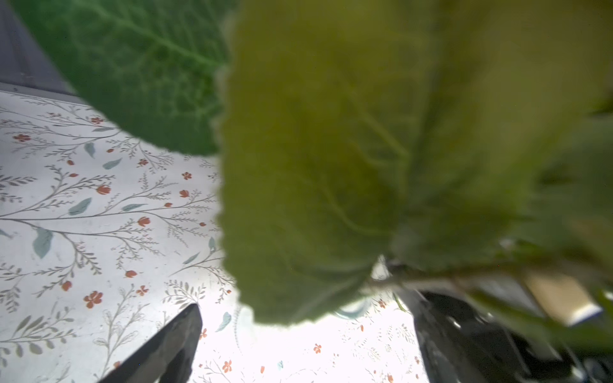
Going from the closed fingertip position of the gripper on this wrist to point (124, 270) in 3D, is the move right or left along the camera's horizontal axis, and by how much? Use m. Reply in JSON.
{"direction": "left", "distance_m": 0.237}

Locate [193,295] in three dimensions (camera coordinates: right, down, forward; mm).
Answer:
(-158, 135, 300)

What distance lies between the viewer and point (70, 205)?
0.956ft

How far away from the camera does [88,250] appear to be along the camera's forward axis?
0.274 metres

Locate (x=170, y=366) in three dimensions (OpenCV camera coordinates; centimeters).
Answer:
(-5.2, 6.2, 8.1)

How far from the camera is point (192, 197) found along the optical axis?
38.4 centimetres

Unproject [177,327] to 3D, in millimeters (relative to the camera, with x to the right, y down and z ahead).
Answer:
(-48, 47, 79)

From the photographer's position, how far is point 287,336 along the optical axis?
1.070 feet

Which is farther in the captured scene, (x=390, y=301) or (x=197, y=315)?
(x=390, y=301)

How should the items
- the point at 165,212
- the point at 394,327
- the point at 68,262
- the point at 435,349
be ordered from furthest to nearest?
the point at 394,327 → the point at 165,212 → the point at 68,262 → the point at 435,349

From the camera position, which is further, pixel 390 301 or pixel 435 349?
pixel 390 301

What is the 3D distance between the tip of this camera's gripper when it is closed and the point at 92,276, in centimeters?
31.4

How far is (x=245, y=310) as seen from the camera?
321 mm

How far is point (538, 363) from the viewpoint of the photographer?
0.422ft

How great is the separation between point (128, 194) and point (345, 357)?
16.64 inches

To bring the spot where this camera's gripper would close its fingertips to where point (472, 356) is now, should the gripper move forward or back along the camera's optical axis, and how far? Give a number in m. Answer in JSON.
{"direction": "back", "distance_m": 0.031}

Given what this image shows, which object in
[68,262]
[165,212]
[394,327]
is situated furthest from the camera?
[394,327]

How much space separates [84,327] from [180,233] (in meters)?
0.137

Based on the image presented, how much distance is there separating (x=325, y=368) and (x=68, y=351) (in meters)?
0.309

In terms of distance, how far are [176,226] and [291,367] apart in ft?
0.859

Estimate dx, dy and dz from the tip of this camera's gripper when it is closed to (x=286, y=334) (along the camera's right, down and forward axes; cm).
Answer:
(-3.1, 15.2, 23.4)

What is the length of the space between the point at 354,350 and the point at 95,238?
16.38 inches

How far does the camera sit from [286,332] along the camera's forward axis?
329mm

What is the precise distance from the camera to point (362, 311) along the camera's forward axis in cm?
39.0

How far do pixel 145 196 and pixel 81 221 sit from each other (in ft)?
0.253

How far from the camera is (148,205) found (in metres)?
0.341
